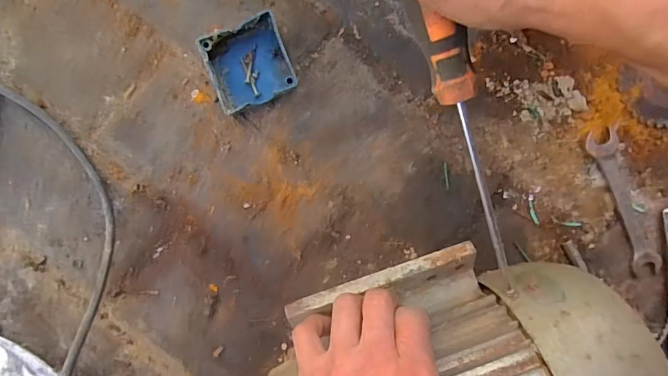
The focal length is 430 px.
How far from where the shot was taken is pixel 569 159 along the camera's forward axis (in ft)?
1.595

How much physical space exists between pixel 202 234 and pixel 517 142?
350mm

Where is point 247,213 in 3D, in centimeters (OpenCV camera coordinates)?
(-8.9, 2.6, 44.3)

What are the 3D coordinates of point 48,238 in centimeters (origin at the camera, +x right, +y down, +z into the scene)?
(-28.5, 5.0, 42.6)

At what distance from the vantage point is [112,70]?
0.418 metres

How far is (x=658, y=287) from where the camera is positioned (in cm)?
51.0

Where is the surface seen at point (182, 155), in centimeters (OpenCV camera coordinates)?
(-15.2, -3.3, 43.1)

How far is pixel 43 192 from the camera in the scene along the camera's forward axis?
421mm

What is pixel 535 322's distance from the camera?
29.8 centimetres

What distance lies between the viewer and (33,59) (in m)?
0.413

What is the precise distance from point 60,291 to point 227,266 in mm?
170

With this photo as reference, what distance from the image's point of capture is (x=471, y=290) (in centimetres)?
35.4

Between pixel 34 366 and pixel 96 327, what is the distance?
0.059 meters

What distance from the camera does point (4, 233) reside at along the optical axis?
16.69 inches

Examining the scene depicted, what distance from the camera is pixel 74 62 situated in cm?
41.5

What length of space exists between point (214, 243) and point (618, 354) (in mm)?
349

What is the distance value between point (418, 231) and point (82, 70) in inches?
14.85

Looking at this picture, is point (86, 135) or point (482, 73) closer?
point (86, 135)

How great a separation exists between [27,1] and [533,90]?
0.517 meters

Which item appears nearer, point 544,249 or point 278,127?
point 278,127

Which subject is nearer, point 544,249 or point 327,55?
point 327,55
